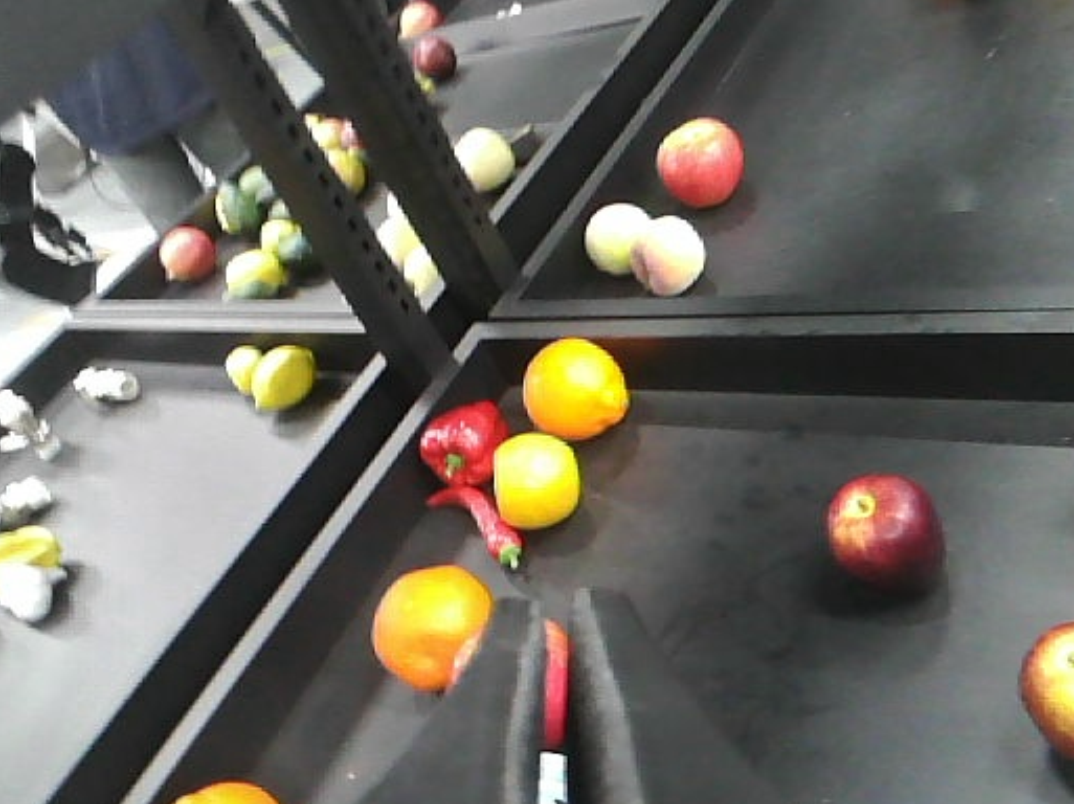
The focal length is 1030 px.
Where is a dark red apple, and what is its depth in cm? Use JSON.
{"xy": [884, 528], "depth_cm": 67.8}
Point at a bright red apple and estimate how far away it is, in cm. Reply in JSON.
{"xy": [698, 158], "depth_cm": 115.2}
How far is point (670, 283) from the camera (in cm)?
107.5
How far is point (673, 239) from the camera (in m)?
1.06
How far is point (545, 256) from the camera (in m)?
1.14
